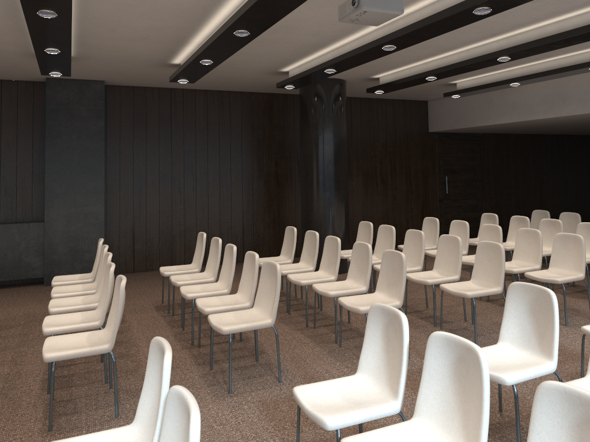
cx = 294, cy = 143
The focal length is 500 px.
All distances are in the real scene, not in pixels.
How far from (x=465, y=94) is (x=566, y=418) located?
7.44m

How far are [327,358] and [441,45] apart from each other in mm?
3831

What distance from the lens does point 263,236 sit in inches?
370

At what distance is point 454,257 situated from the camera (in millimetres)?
5689

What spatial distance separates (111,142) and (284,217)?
3.41 meters

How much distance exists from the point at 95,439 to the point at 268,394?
1728 mm

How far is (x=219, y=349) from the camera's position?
15.5ft

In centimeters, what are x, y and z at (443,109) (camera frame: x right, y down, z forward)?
(314, -72, 1068)

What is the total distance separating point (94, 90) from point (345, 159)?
4.17 metres

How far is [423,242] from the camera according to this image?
612cm

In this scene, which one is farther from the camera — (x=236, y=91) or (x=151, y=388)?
(x=236, y=91)

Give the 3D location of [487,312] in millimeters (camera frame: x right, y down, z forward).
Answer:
(2200, 1945, 5781)

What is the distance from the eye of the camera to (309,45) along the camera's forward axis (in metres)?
6.03

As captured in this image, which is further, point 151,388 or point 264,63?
point 264,63

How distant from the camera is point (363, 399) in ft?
8.73

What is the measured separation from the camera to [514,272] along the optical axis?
230 inches

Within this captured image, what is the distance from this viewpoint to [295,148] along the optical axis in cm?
979

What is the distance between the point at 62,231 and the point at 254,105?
391cm

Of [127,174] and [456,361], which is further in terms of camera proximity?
[127,174]

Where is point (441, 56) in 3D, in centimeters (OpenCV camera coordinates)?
(194, -116, 672)

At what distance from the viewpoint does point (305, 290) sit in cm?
698

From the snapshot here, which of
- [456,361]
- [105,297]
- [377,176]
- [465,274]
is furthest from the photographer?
[377,176]

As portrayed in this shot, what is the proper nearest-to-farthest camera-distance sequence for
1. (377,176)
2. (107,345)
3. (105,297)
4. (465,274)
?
1. (107,345)
2. (105,297)
3. (465,274)
4. (377,176)
